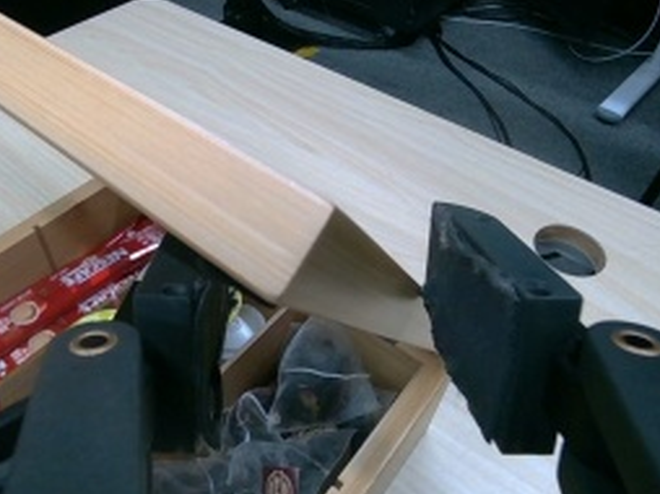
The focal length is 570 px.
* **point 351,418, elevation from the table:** 55 millimeters.
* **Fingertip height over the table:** 223 millimeters.
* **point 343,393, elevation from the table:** 64 millimeters.
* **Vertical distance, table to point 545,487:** 0 millimeters.
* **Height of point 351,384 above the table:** 67 millimeters.
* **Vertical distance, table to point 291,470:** 73 millimeters.
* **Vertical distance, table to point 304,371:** 73 millimeters.
